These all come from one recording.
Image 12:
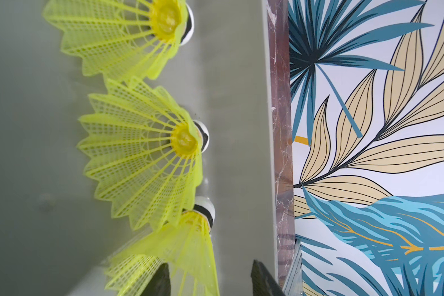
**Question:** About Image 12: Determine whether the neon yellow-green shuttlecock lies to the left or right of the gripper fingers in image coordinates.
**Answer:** Left

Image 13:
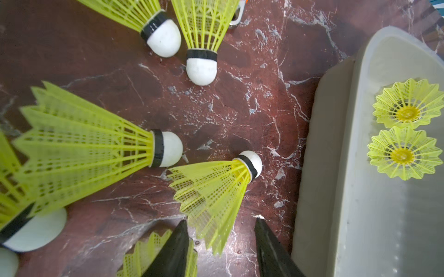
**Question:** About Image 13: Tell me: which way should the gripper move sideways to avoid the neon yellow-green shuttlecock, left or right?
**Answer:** Left

